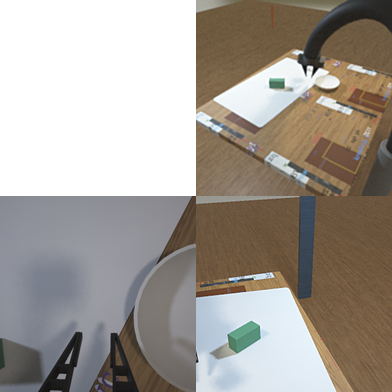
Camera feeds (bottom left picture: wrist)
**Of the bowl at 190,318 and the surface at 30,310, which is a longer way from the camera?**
The surface at 30,310

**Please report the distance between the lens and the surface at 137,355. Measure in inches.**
6.6 inches

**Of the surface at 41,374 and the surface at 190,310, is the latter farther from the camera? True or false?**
False

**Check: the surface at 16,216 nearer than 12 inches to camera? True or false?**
True

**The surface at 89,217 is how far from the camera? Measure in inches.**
6.9 inches

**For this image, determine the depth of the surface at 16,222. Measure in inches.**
7.5 inches

